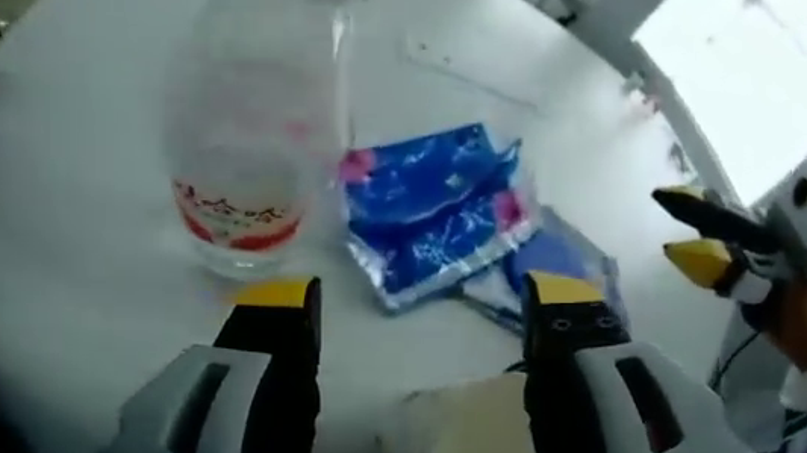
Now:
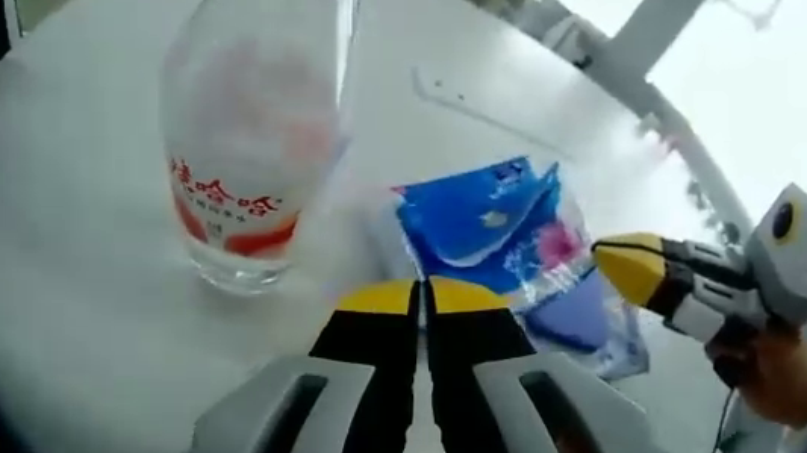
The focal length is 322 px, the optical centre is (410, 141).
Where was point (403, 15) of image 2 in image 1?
out of view
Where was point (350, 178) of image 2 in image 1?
hidden
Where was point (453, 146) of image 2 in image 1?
[437, 111]
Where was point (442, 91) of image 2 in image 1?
[427, 54]
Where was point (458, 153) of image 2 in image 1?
[442, 119]
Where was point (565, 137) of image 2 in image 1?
[545, 96]
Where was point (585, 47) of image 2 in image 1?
[569, 4]
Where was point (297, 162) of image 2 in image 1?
[297, 172]
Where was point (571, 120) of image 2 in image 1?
[554, 81]
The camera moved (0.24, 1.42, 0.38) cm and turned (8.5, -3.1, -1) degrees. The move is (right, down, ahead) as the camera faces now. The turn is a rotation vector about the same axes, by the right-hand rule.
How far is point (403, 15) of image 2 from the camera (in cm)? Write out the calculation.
Same point in image 1: out of view, so can't triangulate
Depth ≈ 52.4 cm
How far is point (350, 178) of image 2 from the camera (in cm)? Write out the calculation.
Same point in image 1: hidden, so can't triangulate
Depth ≈ 23.1 cm
